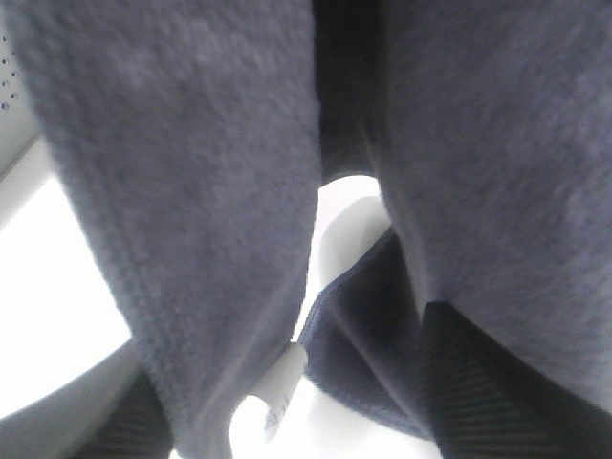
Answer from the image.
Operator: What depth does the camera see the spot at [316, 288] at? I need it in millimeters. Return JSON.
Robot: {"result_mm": 242}
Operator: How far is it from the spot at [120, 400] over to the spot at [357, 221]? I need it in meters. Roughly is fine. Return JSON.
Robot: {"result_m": 0.20}
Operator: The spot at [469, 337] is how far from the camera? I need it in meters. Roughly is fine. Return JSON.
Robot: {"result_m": 0.10}
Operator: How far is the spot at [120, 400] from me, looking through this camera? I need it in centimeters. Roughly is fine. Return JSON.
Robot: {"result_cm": 8}
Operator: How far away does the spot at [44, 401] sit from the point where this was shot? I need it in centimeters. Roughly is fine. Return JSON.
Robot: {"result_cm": 7}
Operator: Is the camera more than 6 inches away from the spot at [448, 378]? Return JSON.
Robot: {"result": false}
